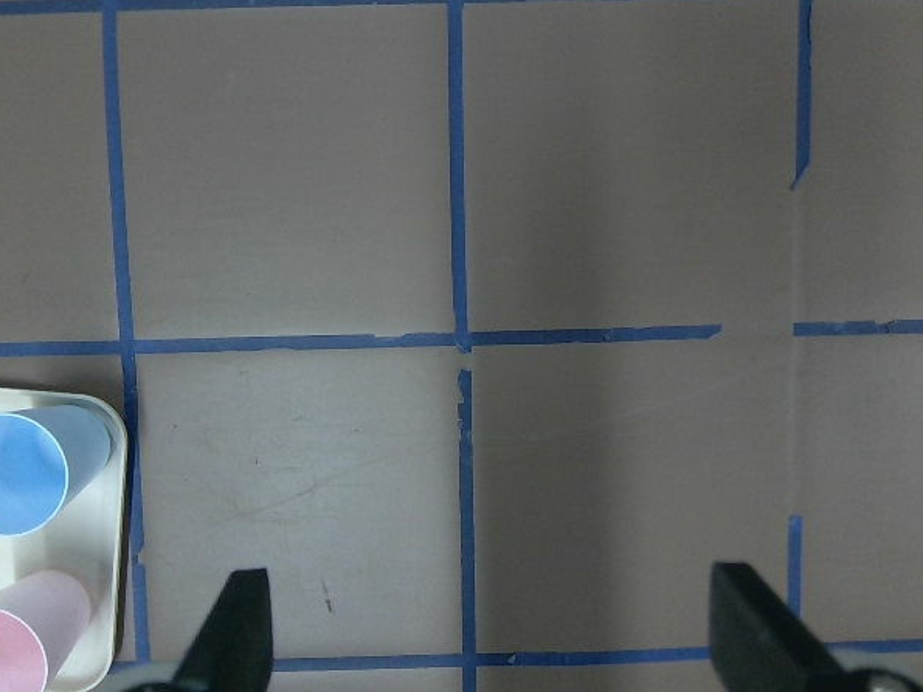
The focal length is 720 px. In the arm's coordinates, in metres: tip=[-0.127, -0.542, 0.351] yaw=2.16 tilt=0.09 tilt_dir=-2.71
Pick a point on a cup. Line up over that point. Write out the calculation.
Cup: pixel (17, 466)
Going straight down, the gripper lands at: (446, 389)
Gap right in the picture ≈ -0.292 m
Gap up in the picture ≈ -0.042 m
Picture right, in the arm's axes = (cos(yaw), sin(yaw)) = (cos(2.16), sin(2.16)) = (-0.556, 0.831)
Picture up, in the arm's axes = (-sin(yaw), cos(yaw)) = (-0.831, -0.556)
Move = gap right × picture right + gap up × picture up = -0.292 × (-0.556, 0.831) + (-0.042) × (-0.831, -0.556) = (0.197, -0.219) m
New position = tip + move = (-0.127, -0.542) + (0.197, -0.219) = (0.070, -0.761) m
Length of the move = √(0.197² + (-0.219)²) = 0.295 m
Lined up to begin with (within 0.02 m)? 0.295 ≥ 0.02, so no
